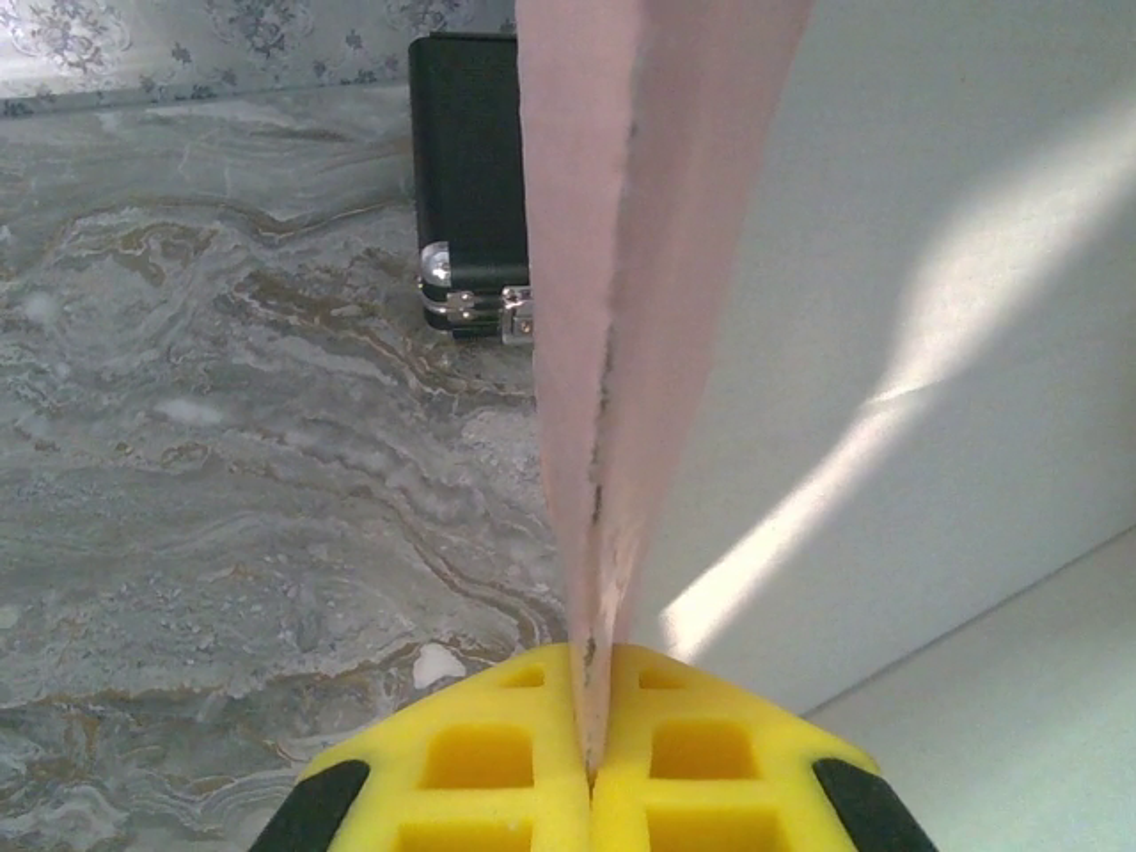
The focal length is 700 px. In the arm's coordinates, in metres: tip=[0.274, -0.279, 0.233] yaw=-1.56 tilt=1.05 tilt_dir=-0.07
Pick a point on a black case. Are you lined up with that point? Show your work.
Black case: pixel (465, 178)
Going straight down, the gripper lands at: (503, 825)
Offset right in the picture ≈ -0.044 m
Offset up in the picture ≈ 0.289 m
Picture right, in the arm's axes = (cos(yaw), sin(yaw)) = (cos(-1.56), sin(-1.56)) = (0.011, -1.000)
Picture up, in the arm's axes = (-sin(yaw), cos(yaw)) = (1.000, 0.011)
Move = offset right * picture right + offset up * picture up = -0.044 * (0.011, -1.000) + 0.289 * (1.000, 0.011) = (0.289, 0.047) m
Goal = tip + move = (0.274, -0.279) + (0.289, 0.047) = (0.563, -0.232) m
Length of the move = sqrt(0.289^2 + 0.047^2) = 0.293 m
Lined up (within 0.02 m)? 0.293 >= 0.02, so no
